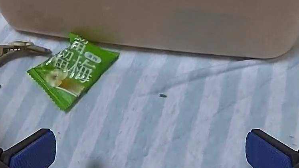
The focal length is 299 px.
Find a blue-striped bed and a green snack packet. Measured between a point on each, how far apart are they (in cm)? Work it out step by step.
Blue-striped bed: at (217, 102), depth ≈ 20.9 cm
Green snack packet: at (73, 72), depth ≈ 22.3 cm
Difference across the image ≈ 10.9 cm
Depth difference = 22.3 - 20.9 = 1.4 cm
Total distance = sqrt(difference across the image^2 + depth difference^2) = sqrt(10.9^2 + 1.4^2) = 11.0 cm
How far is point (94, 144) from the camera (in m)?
0.20
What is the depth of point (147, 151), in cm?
19.2
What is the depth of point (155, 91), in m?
0.22
